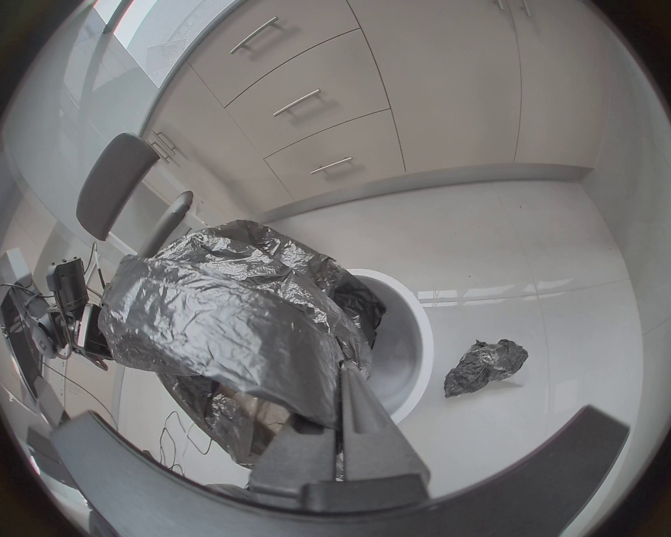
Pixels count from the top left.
lens-to-pixel column 188, row 197 distance (centimeters) = 37.6
measured depth of pixel column 421, row 260 (centimeters) = 49.4
pixel column 273, row 163–pixel column 454, row 417 distance (centimeters) = 90.1
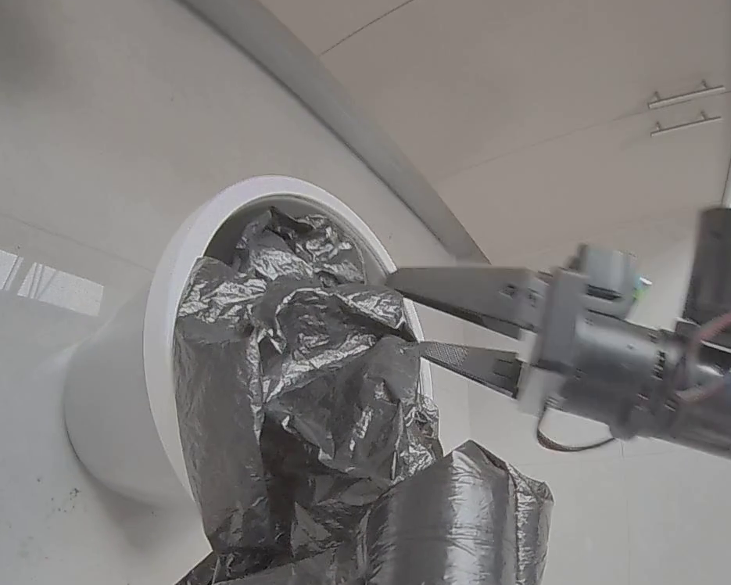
lens-to-pixel column 687, row 209 distance (centimeters) = 89.4
measured depth of pixel column 72, row 339 (centimeters) = 31.8
pixel column 687, row 209–pixel column 327, row 105 distance (centimeters) = 90.8
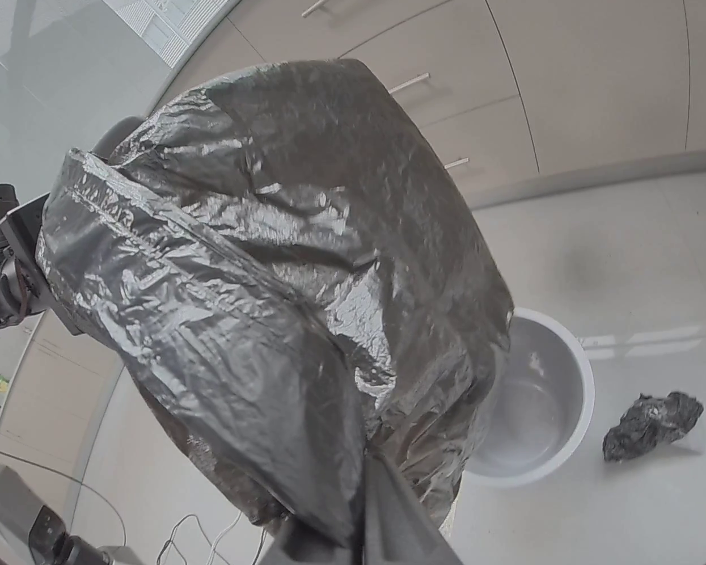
lens-to-pixel column 548, row 162 distance (centimeters) = 58.6
measured depth of pixel column 443, row 143 (centimeters) = 63.6
pixel column 443, row 143–pixel column 520, row 125 distance (centimeters) = 17.8
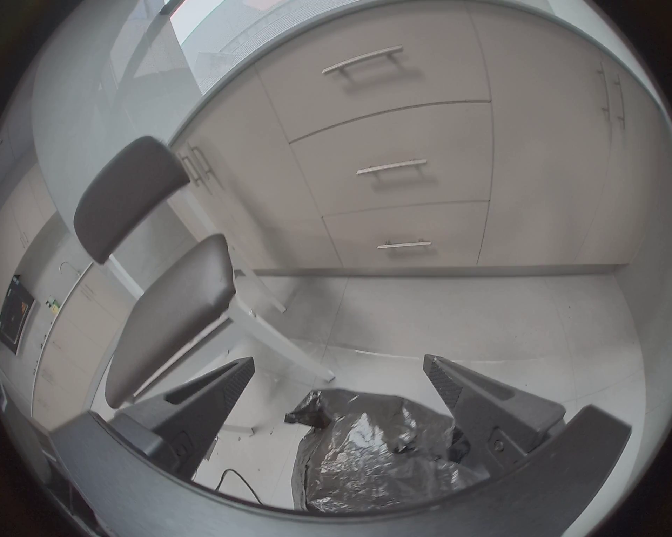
lens-to-pixel column 310, row 161 distance (centimeters) = 40.7
measured depth of pixel column 442, row 190 (centimeters) = 36.2
pixel column 334, row 308–pixel column 361, row 179 distance (centimeters) = 47.3
